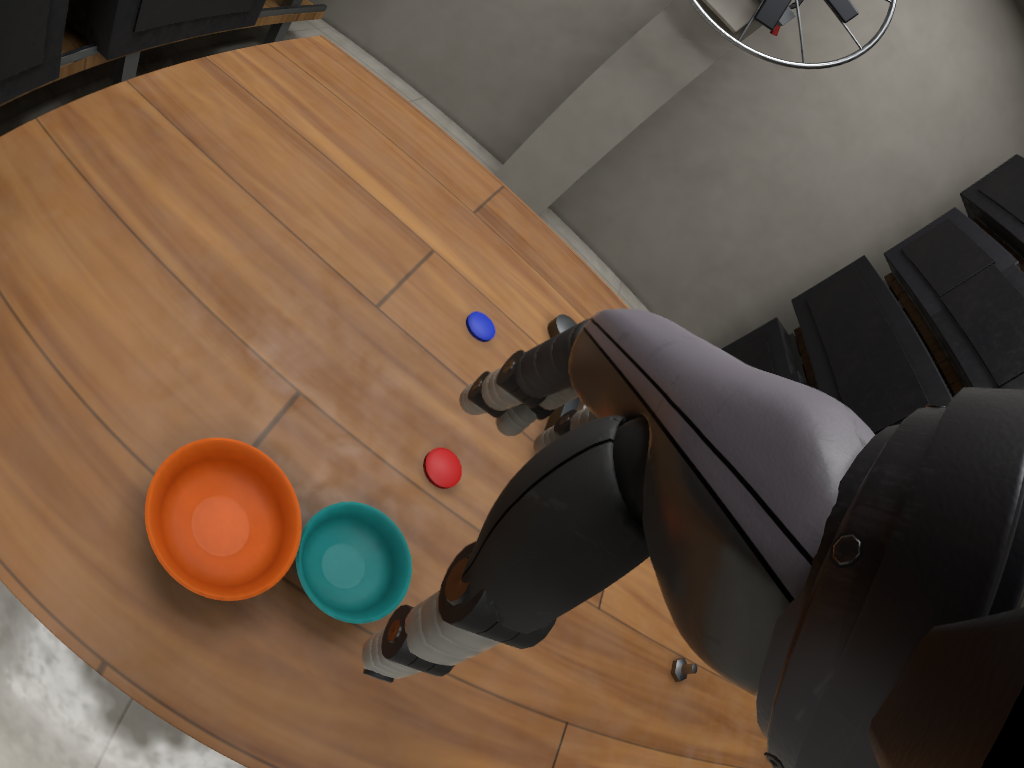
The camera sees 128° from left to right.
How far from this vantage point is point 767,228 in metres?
2.26

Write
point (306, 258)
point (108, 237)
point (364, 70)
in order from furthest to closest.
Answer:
1. point (364, 70)
2. point (306, 258)
3. point (108, 237)

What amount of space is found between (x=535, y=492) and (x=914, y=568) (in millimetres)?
62

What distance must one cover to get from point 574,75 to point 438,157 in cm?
199.4

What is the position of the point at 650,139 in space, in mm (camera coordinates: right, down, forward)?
(755, -1332, 2179)

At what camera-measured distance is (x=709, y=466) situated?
0.190 feet

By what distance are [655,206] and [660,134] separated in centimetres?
43.4

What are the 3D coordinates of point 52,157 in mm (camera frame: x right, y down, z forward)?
(-445, -219, 242)

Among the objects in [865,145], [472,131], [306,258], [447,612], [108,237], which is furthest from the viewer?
[472,131]

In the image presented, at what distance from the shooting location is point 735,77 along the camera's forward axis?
70.40 inches

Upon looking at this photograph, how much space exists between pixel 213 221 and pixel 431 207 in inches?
11.37

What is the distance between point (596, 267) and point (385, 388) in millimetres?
2463

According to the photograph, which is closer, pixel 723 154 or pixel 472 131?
pixel 723 154

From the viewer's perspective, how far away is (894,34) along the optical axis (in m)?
1.25

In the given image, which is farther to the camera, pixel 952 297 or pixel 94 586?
pixel 952 297

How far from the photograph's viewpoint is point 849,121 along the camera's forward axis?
5.500ft

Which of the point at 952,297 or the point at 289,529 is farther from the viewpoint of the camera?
the point at 952,297

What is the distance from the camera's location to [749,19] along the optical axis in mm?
1255

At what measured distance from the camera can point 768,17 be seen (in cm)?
114.6

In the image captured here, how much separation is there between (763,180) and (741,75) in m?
0.60

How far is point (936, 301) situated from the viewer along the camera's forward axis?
1300 millimetres

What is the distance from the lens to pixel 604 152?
1951 millimetres

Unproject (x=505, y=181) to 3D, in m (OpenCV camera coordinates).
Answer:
(-0.033, -1.043, 2.206)
